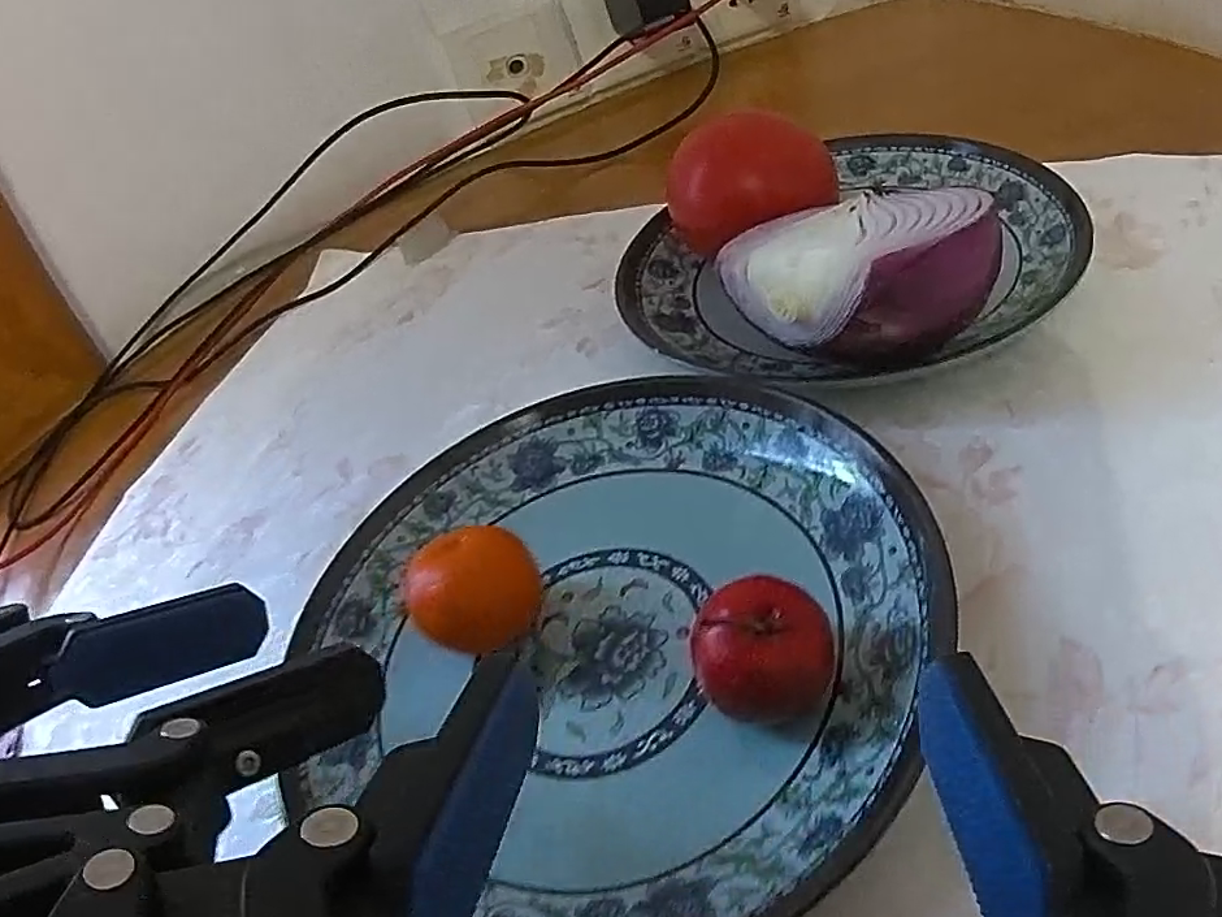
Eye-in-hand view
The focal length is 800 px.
After a 90-degree clockwise rotation of the image, is the orange at (473,584) positioned above or below the red apple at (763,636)?
(A) below (B) above
B
Which way, left or right, would the orange at (473,584) travel in the picture if someone kicked it straight away from the red onion?
(A) left (B) right
A
Using the usual image convention with the origin at the top-left corner, which has a smaller row index: the red onion or the orange at (473,584)?
(A) the red onion (B) the orange
A
Someone directly behind the camera, looking where it looks, wants to face the red onion. Should they turn right or left?
(A) left (B) right
B
